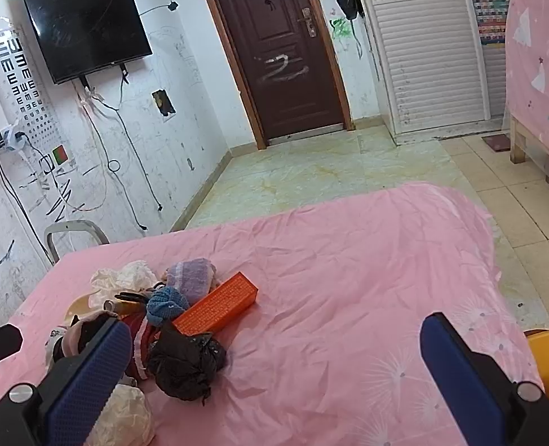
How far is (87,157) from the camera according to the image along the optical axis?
146.5 cm

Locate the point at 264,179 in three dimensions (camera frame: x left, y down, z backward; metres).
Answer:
(0.077, -0.327, -2.565)

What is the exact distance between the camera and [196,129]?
265.7 cm

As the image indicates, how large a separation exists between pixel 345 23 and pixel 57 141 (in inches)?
92.12

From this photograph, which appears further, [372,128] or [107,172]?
[372,128]

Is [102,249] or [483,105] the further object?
[483,105]

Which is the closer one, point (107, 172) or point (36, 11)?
point (36, 11)

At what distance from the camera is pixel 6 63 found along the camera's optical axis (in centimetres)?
98.0

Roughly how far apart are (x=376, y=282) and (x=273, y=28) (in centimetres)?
294.2

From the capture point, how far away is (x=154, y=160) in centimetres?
203.8

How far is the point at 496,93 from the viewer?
6.705 ft

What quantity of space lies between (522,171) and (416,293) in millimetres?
1929

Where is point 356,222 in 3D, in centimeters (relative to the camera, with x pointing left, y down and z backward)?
(-8.4, -0.1, -34.6)

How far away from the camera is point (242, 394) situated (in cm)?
21.1

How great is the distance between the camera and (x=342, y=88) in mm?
2788

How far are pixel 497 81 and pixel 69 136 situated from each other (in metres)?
2.740

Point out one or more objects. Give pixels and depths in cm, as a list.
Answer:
- cream wad (122, 425): 17.3 cm
- crumpled black bag (186, 366): 20.0 cm
- dark door (277, 30): 265.5 cm
- long orange box (217, 304): 27.3 cm

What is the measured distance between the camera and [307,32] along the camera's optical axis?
2622mm
